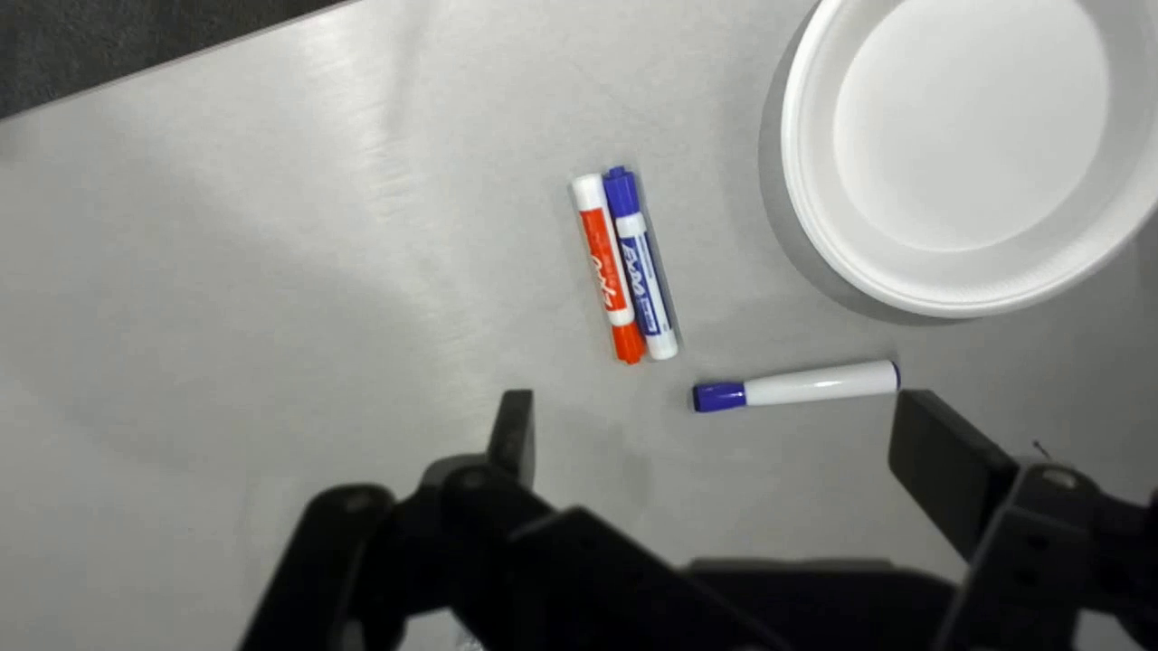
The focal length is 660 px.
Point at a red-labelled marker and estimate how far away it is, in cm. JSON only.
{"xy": [602, 258], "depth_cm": 39.3}
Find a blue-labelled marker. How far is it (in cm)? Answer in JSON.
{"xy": [645, 280], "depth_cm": 39.6}
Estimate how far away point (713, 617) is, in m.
0.08
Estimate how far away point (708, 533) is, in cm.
47.9
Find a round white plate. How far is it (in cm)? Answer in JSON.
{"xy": [972, 127], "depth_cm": 38.0}
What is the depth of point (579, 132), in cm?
38.6
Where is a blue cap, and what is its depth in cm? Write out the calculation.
Pixel: (720, 397)
Opposite edges: (693, 399), (744, 394)
Size in the image = √((744 − 693)² + (399 − 394)²) = 51 px
Actual size ≈ 3.2 cm
Depth = focal length × actual size ÷ size in the image = 660 × 3.2 ÷ 51 = 41.4 cm
